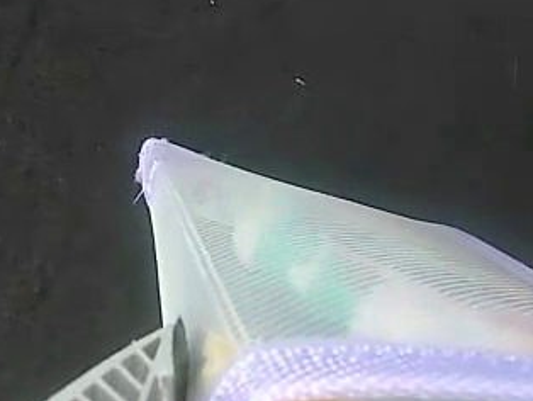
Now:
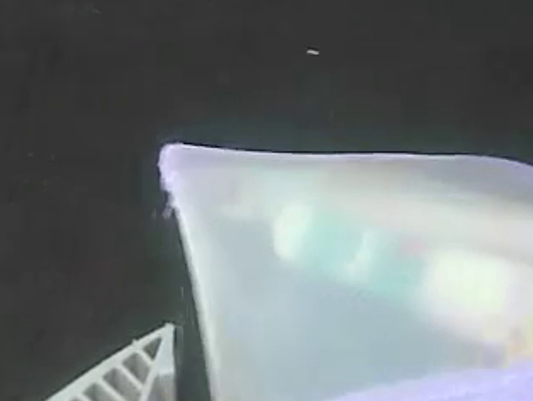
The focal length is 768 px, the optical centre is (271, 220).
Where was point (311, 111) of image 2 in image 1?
[287, 134]
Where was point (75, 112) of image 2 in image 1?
[57, 84]
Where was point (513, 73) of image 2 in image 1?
[482, 141]
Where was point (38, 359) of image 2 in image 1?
out of view
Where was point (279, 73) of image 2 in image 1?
[265, 91]
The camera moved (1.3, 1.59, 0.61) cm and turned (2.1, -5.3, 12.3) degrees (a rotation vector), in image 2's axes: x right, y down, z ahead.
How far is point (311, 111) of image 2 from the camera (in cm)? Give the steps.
In image 1: (287, 134)
Lens distortion: small
With the camera's turn undone = (287, 134) rotated by (-2.1, 5.3, -12.3) degrees = (342, 153)
Shift in y = 153 - 111 = 42 px
Pixels from centre = 153 - 220 = -67 px
Depth = (focal length * move down - pixels from centre * move ahead) / shift = (768 * 1.59 - (-67) * 0.61) / 42 = (1221.12 - (-40.87)) / 42 = 1261.99 / 42 = 30.0 cm
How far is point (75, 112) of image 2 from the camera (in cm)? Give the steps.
In image 1: (57, 84)
Lens distortion: small
With the camera's turn undone = (57, 84) rotated by (-2.1, 5.3, -12.3) degrees = (112, 155)
Shift in y = 155 - 112 = 43 px
Pixels from centre = 155 - 220 = -65 px
Depth = (focal length * move down - pixels from centre * move ahead) / shift = (768 * 1.59 - (-65) * 0.61) / 43 = (1221.12 - (-39.65)) / 43 = 1260.77 / 43 = 29.3 cm
